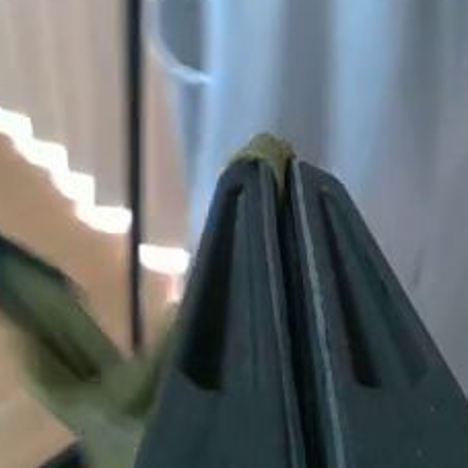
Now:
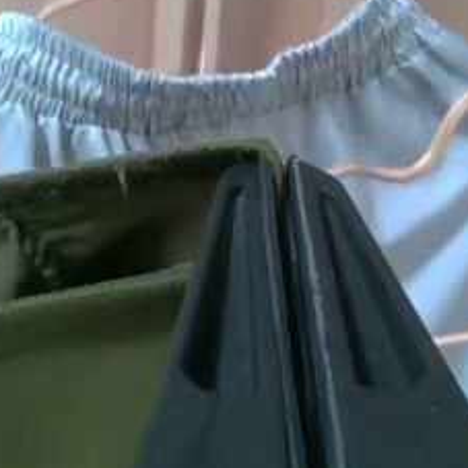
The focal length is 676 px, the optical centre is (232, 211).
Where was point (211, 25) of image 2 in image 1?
out of view
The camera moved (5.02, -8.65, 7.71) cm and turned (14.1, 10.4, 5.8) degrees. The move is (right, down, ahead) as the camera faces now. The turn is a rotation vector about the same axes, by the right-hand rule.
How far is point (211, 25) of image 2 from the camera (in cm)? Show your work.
Match in image 1: out of view, so can't triangulate
Depth ≈ 60.5 cm
